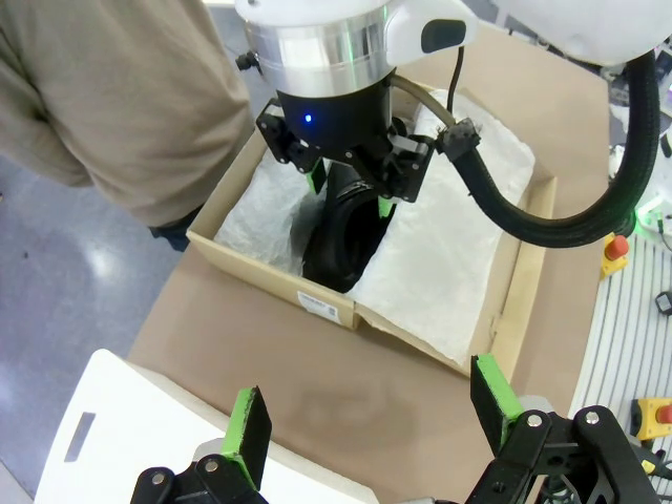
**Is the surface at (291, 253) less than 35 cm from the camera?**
nope

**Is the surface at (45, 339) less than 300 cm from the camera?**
yep

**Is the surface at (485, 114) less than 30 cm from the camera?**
nope

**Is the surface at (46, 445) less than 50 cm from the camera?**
nope

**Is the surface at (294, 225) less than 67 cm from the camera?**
yep

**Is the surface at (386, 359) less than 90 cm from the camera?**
yep

